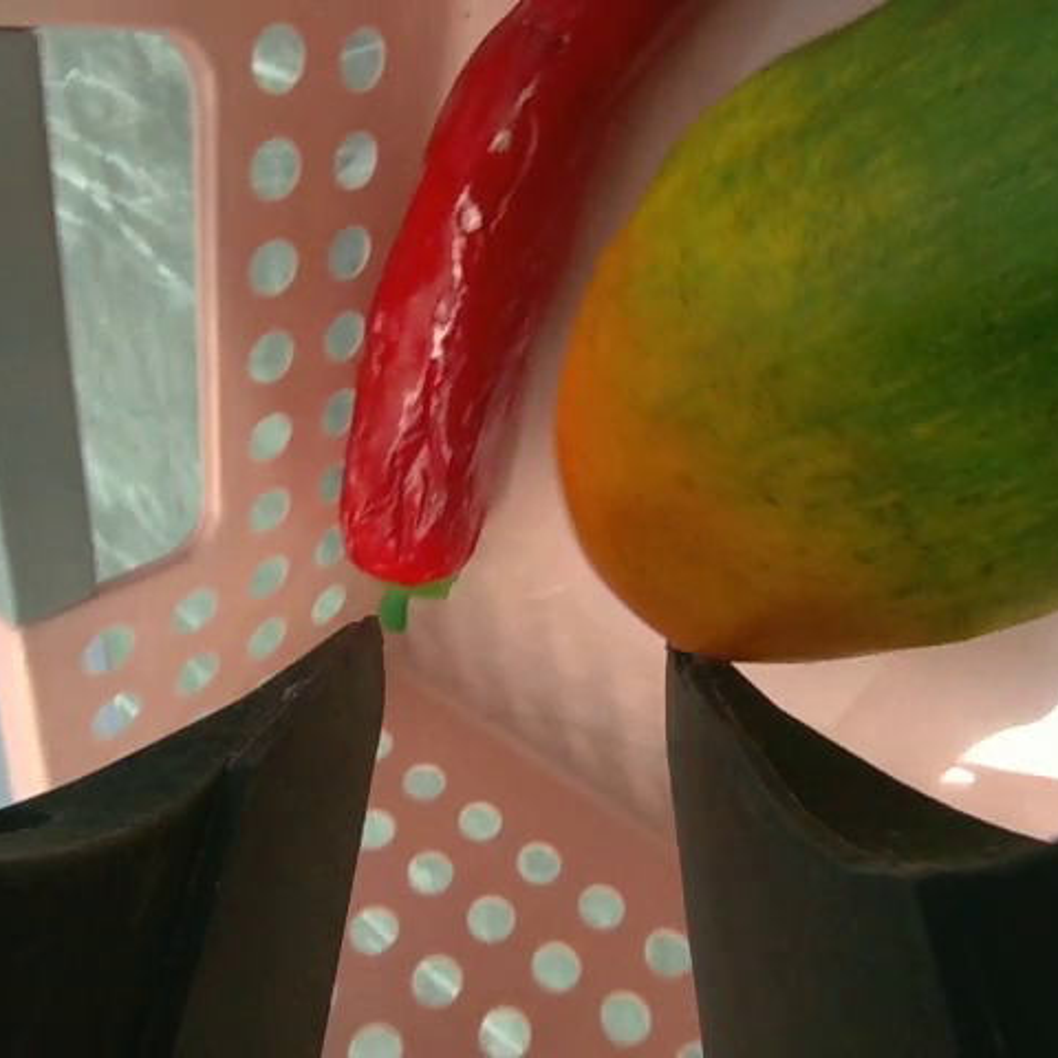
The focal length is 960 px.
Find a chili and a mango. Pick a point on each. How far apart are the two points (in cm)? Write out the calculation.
Chili: at (466, 331), depth: about 15.4 cm
Mango: at (1041, 353), depth: about 8.9 cm
Offset across the image: about 6.2 cm
Depth offset = 15.4 - 8.9 = 6.5 cm
Straight-line distance = sqrt(offset across the image^2 + depth offset^2) = sqrt(6.2^2 + 6.5^2) = 9.0 cm
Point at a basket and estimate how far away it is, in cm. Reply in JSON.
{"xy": [270, 287], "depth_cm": 15.4}
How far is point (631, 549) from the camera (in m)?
0.12
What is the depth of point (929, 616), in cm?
10.6
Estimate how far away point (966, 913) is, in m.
0.04
